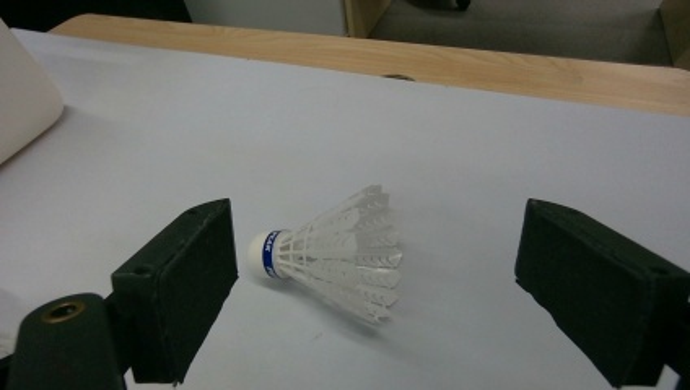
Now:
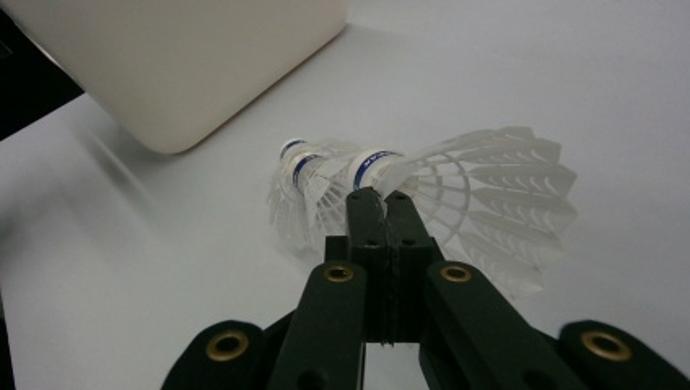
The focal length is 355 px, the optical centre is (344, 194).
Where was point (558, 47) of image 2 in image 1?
[257, 138]
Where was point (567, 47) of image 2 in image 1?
[263, 138]
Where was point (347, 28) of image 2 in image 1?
[67, 112]
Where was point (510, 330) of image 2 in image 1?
on the gripper
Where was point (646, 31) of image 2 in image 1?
[322, 121]
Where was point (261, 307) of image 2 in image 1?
out of view
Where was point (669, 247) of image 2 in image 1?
[292, 361]
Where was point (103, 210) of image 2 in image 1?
out of view
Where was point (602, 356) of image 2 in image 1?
on the gripper
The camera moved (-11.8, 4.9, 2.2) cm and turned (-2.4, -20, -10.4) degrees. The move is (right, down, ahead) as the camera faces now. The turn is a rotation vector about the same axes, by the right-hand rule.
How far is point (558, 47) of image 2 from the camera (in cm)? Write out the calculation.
Same point in image 1: (257, 138)
Lens distortion: small
With the camera's turn undone = (257, 138) rotated by (2.4, 20, 10.4) degrees = (395, 120)
Shift in x = 395 − 558 = -163 px
Pixels from centre = 395 − 344 = 51 px
Depth = (focal length × move right − pixels from centre × move ahead) ÷ shift = (355 × (-11.8) − 51 × 2.2) ÷ (-163) = (-4189 − 112.2) ÷ (-163) = -4301.2 ÷ (-163) = 26.4 cm
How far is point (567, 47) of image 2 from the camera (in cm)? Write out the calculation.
Same point in image 1: (263, 138)
Lens distortion: small
With the camera's turn undone = (263, 138) rotated by (2.4, 20, 10.4) degrees = (400, 121)
Shift in x = 400 − 567 = -167 px
Pixels from centre = 400 − 344 = 56 px
Depth = (focal length × move right − pixels from centre × move ahead) ÷ shift = (355 × (-11.8) − 56 × 2.2) ÷ (-167) = (-4189 − 123.2) ÷ (-167) = -4312.2 ÷ (-167) = 25.8 cm
